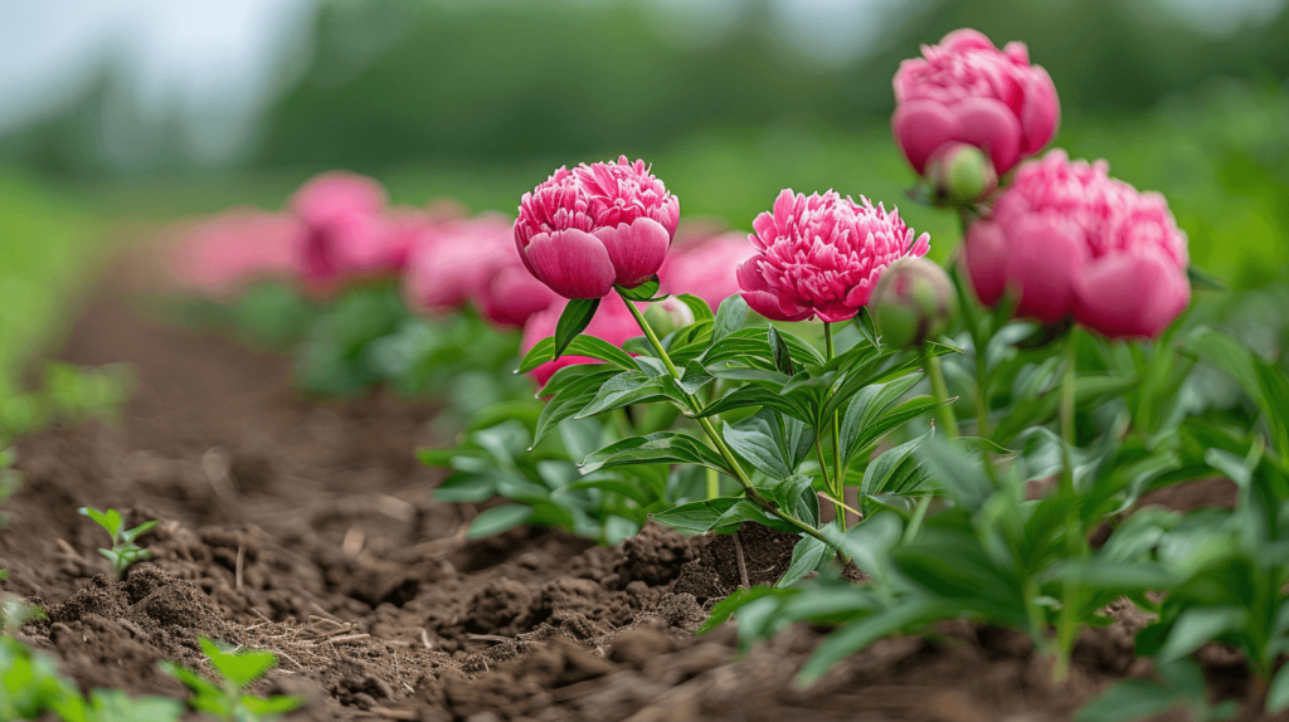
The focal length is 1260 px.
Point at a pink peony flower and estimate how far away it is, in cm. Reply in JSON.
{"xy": [1081, 250], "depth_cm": 62.9}
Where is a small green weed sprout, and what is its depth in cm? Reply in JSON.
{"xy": [232, 684], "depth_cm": 68.4}
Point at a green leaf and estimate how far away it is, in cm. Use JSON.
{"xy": [869, 634], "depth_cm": 60.1}
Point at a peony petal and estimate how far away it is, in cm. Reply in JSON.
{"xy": [1044, 266], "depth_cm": 62.6}
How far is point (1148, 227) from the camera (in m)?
0.632
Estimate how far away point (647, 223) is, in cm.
75.0
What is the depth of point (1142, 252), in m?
0.619
